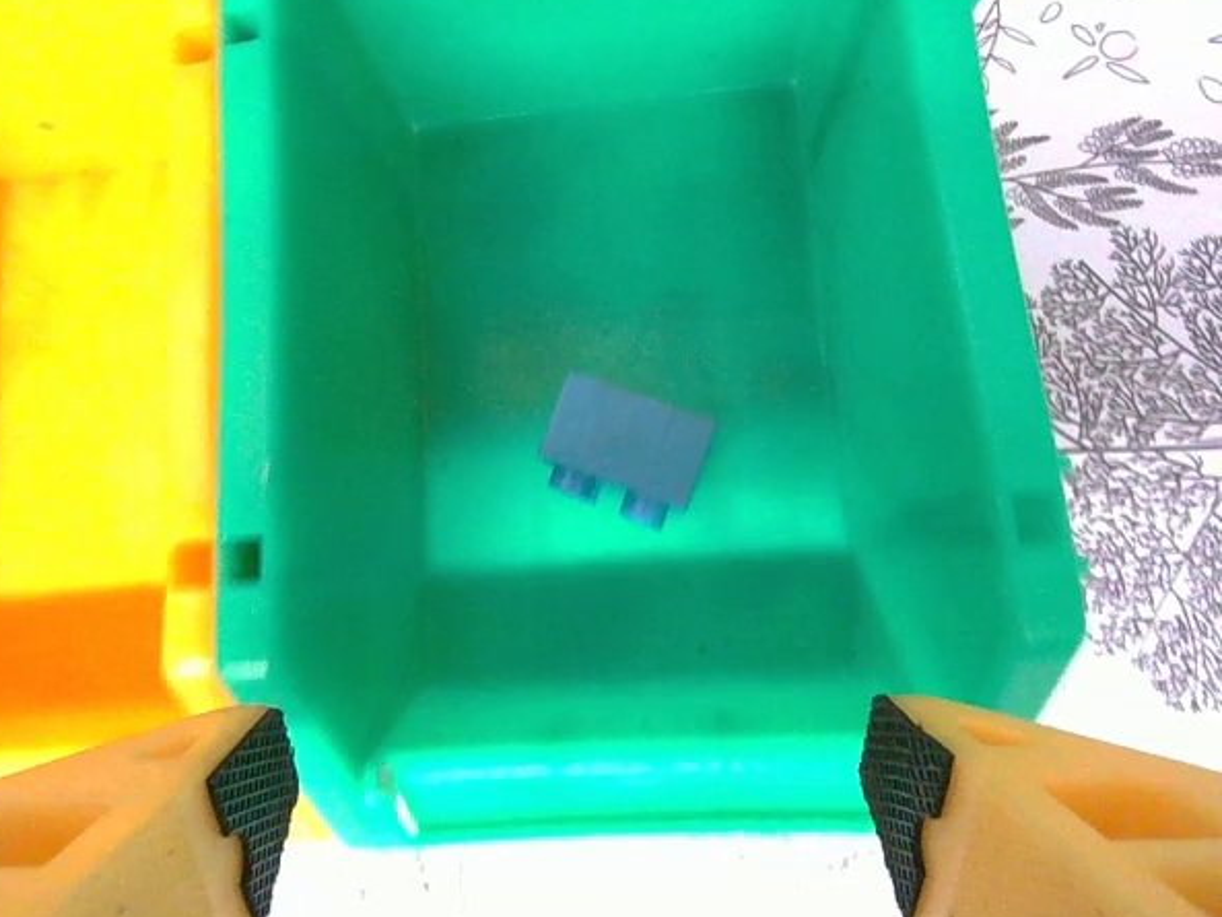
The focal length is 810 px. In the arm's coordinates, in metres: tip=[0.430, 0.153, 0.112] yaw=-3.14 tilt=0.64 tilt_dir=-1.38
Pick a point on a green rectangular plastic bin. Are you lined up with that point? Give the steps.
Green rectangular plastic bin: pixel (679, 170)
Where the gripper would land if lowered straight down: (632, 662)
Gap right in the picture ≈ 0.016 m
Gap up in the picture ≈ 0.119 m
Picture right, in the arm's axes = (cos(yaw), sin(yaw)) = (cos(-3.14), sin(-3.14)) = (-1.000, -0.002)
Picture up, in the arm's axes = (-sin(yaw), cos(yaw)) = (0.002, -1.000)
Move = gap right × picture right + gap up × picture up = 0.016 × (-1.000, -0.002) + 0.119 × (0.002, -1.000) = (-0.016, -0.119) m
Target = tip + move = (0.430, 0.153) + (-0.016, -0.119) = (0.414, 0.034) m
Distance to move = √((-0.016)² + (-0.119)²) = 0.120 m
Lined up (within 0.02 m)? 0.120 ≥ 0.02, so no
